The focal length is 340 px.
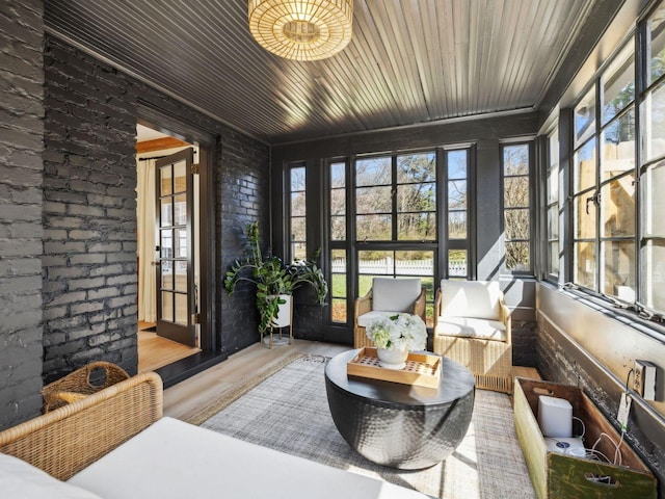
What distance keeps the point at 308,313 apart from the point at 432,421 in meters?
2.88

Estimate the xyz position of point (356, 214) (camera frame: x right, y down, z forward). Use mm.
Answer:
(304, -434, 4215)

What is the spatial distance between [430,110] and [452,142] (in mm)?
463

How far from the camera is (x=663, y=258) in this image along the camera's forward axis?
4.66ft

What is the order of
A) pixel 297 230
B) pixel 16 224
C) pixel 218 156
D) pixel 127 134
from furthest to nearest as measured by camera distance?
pixel 297 230 → pixel 218 156 → pixel 127 134 → pixel 16 224

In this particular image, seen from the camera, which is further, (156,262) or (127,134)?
(156,262)

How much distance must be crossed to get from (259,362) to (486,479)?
2362 mm

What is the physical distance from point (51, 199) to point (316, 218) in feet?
8.79

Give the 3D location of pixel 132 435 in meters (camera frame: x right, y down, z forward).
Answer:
(-0.83, 0.77, 1.40)

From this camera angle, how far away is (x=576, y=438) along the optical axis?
1.88 m

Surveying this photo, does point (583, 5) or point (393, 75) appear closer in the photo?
point (583, 5)

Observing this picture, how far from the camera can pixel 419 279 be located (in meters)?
3.80

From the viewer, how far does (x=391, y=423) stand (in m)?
1.66

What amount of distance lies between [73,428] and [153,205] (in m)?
4.37

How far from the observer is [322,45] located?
1773mm

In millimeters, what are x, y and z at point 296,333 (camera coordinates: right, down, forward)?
(-473, 1104, 4465)

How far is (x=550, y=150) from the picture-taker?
327 cm

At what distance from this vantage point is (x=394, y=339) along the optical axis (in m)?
1.99

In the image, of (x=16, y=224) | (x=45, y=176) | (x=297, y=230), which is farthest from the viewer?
(x=297, y=230)

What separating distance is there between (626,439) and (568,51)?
241 cm

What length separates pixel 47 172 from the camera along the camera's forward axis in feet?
7.14

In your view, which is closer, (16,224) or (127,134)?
(16,224)

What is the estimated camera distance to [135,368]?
275 centimetres
